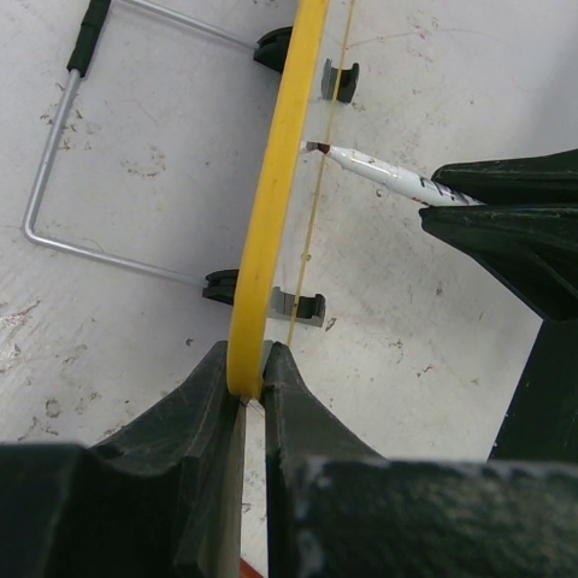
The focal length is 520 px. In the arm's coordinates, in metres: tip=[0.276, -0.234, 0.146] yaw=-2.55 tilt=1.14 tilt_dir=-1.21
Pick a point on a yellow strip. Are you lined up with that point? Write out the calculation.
Yellow strip: pixel (260, 253)
Where the gripper would land if lowered straight down: (146, 374)
Error right in the image ≈ -0.023 m, after correcting for the viewing angle (in raw pixels, the point is right of the landing spot)
Error up in the image ≈ 0.012 m
Image right, in the arm's axes = (cos(yaw), sin(yaw)) = (cos(-2.55), sin(-2.55)) = (-0.830, -0.558)
Image up, in the arm's axes = (-sin(yaw), cos(yaw)) = (0.558, -0.830)
Move = error right * image right + error up * image up = -0.023 * (-0.830, -0.558) + 0.012 * (0.558, -0.830) = (0.026, 0.003) m
New position = tip + move = (0.276, -0.234) + (0.026, 0.003) = (0.302, -0.231) m
Length of the move = sqrt(0.026^2 + 0.003^2) = 0.026 m
Lined up (within 0.02 m)? 0.026 >= 0.02, so no
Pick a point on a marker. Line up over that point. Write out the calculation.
Marker: pixel (402, 181)
Where the gripper would land if lowered straight down: (146, 374)
Error right in the image ≈ 0.069 m
Error up in the image ≈ 0.072 m
Image right, in the arm's axes = (cos(yaw), sin(yaw)) = (cos(-2.55), sin(-2.55)) = (-0.830, -0.558)
Image up, in the arm's axes = (-sin(yaw), cos(yaw)) = (0.558, -0.830)
Move = error right * image right + error up * image up = 0.069 * (-0.830, -0.558) + 0.072 * (0.558, -0.830) = (-0.017, -0.098) m
New position = tip + move = (0.276, -0.234) + (-0.017, -0.098) = (0.259, -0.332) m
Length of the move = sqrt((-0.017)^2 + (-0.098)^2) = 0.099 m
Lined up to begin with (within 0.02 m)? 0.099 >= 0.02, so no
